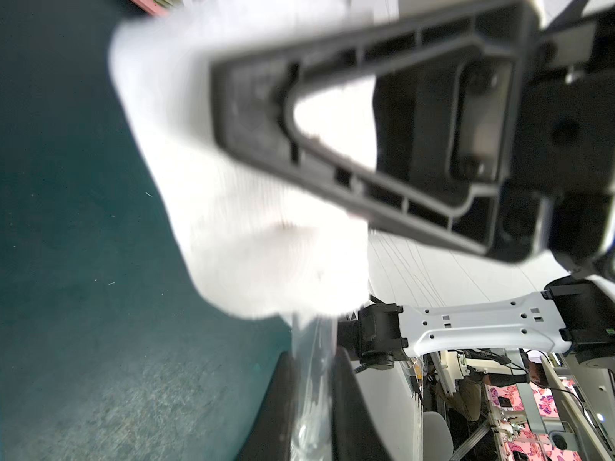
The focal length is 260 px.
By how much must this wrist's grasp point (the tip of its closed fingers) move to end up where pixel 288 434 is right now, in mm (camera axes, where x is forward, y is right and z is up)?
(-32, -6, 1)

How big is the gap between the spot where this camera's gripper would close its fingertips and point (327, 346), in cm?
2.3

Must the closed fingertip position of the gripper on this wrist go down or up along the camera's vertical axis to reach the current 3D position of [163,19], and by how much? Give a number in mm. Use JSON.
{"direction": "up", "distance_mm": 87}

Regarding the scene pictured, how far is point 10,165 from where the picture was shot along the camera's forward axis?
0.192 m

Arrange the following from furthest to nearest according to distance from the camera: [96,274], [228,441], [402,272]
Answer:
1. [402,272]
2. [228,441]
3. [96,274]

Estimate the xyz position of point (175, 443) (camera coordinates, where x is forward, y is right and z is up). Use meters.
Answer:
(0.238, -0.119, -0.179)

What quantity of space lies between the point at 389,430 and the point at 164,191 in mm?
729

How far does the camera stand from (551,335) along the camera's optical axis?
0.326m

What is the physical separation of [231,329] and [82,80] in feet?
0.944

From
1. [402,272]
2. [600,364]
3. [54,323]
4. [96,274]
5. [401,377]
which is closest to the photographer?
[54,323]

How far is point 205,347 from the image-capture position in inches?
11.22

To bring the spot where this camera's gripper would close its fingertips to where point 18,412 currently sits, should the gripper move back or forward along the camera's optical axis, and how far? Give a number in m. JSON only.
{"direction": "forward", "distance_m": 0.071}

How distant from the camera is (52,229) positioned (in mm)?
203

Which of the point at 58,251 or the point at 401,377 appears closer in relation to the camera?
the point at 58,251

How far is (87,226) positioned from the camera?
22.3 cm

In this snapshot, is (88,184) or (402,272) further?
(402,272)

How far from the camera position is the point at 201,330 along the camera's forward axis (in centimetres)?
28.6

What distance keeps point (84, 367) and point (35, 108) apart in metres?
0.201

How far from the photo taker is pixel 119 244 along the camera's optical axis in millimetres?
240

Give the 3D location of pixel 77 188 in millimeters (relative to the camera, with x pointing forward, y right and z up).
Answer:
(223, -199, 34)

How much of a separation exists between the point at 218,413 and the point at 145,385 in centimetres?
8.6

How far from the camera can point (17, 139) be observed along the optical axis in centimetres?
19.9

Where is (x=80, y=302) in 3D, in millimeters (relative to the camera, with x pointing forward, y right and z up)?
(206, -179, -53)

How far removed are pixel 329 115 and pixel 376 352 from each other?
0.441 meters

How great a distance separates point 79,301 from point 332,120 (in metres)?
0.248

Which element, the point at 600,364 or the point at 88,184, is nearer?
the point at 88,184

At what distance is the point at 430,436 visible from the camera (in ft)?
3.090
